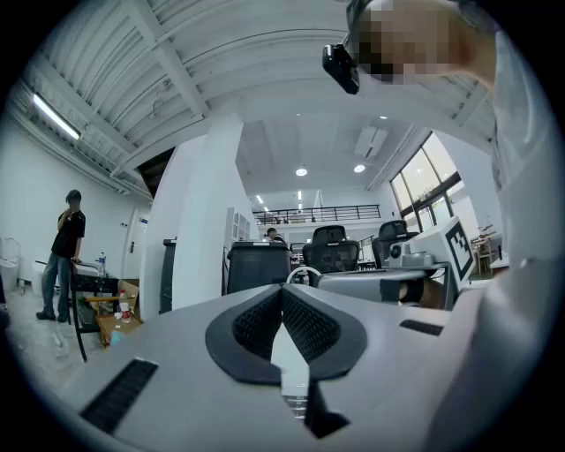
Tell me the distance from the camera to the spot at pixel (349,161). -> It's 5.38 metres away.
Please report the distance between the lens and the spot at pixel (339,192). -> 6.67 metres, roughly.
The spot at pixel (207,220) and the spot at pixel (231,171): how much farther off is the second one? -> by 0.33 metres
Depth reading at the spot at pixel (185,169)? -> The camera is 1.50 metres from the spot at pixel (185,169).
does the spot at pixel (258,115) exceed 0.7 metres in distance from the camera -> Yes.
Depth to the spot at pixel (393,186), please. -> I'd estimate 5.18 metres.
